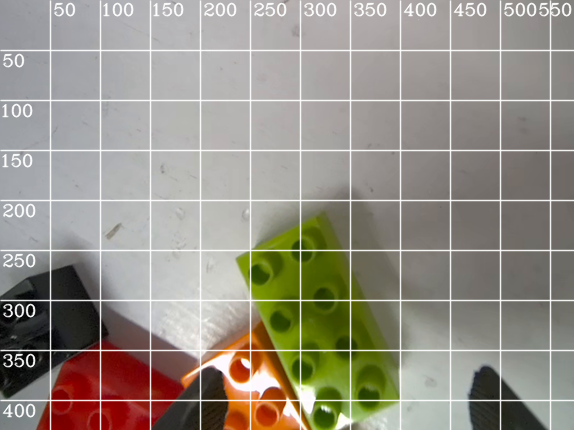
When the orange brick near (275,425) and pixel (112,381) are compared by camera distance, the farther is pixel (112,381).
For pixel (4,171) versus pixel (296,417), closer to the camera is pixel (296,417).
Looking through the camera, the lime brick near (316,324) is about 0.127 m away.
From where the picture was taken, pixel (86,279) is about 0.169 m away.
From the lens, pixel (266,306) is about 0.130 m away.
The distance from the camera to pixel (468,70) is 0.121 m.
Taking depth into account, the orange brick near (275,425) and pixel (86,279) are 0.096 m apart.
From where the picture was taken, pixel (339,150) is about 0.137 m away.
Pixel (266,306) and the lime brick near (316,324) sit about 0.018 m from each other.
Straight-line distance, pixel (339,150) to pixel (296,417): 0.088 m.
